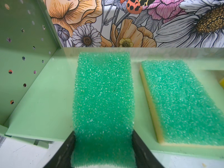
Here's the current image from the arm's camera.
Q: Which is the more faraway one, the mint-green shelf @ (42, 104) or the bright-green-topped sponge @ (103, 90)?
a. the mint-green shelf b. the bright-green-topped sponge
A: a
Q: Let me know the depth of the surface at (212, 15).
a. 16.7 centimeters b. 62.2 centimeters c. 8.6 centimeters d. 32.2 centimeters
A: d
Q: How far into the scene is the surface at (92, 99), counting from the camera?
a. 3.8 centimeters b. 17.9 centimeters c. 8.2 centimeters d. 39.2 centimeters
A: c
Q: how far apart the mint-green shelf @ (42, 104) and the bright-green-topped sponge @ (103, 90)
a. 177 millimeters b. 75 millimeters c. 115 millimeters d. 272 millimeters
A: c
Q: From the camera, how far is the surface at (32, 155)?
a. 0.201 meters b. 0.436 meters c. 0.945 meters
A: a
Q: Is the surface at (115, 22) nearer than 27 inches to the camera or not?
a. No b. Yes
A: b
